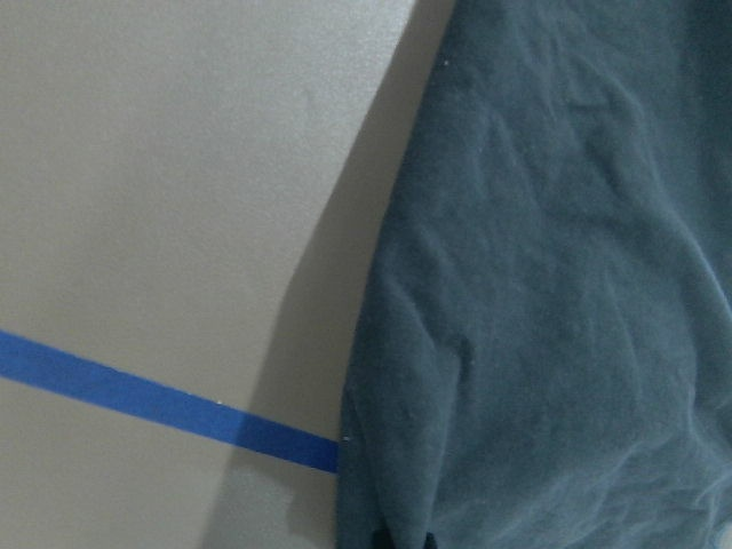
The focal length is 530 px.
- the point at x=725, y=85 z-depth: 9.3 inches
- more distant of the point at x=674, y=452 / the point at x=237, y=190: The point at x=674, y=452
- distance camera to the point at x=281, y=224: 5.8 inches
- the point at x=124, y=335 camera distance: 5.2 inches
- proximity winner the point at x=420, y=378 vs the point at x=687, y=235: The point at x=420, y=378
